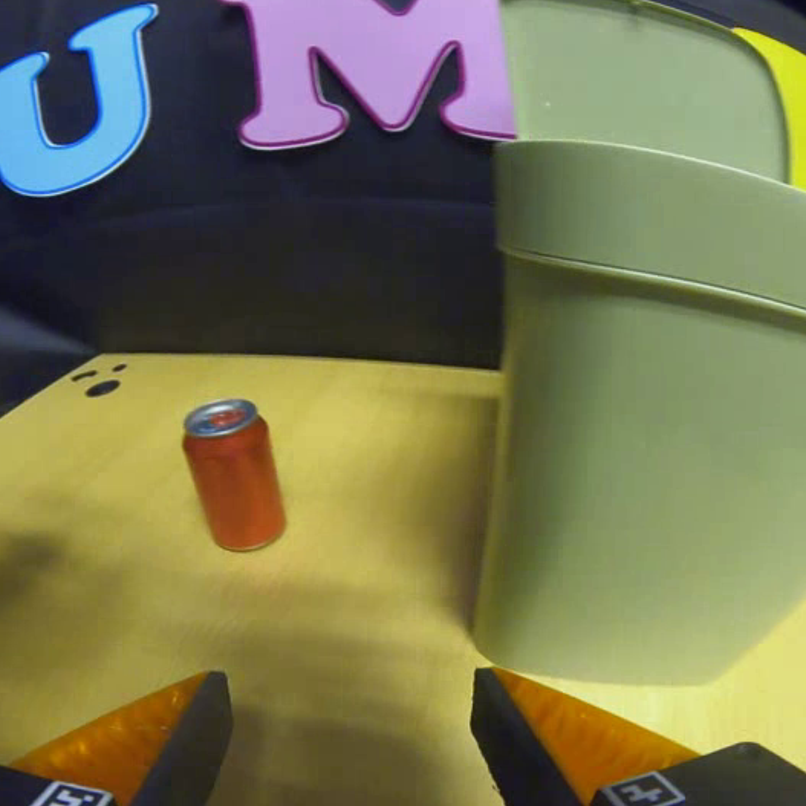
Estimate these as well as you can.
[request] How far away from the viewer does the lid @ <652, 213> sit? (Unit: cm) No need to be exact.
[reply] Depth: 9 centimetres.
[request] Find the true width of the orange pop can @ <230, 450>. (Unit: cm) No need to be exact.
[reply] Around 6 centimetres across.
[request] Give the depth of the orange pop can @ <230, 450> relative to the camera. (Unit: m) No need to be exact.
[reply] That's 0.31 metres.
